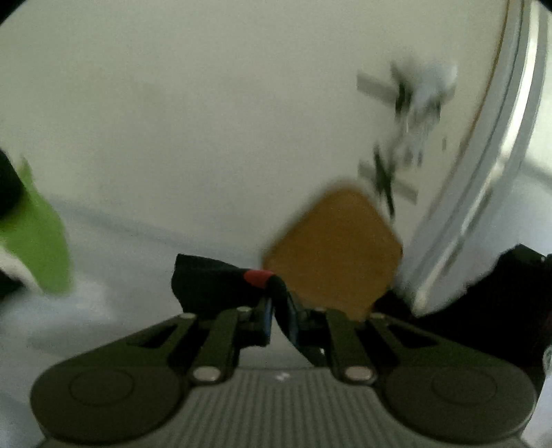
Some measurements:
can see the orange-brown square panel: Y
pixel [287, 90] z-depth: 37 cm
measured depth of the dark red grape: No dark red grape in this image
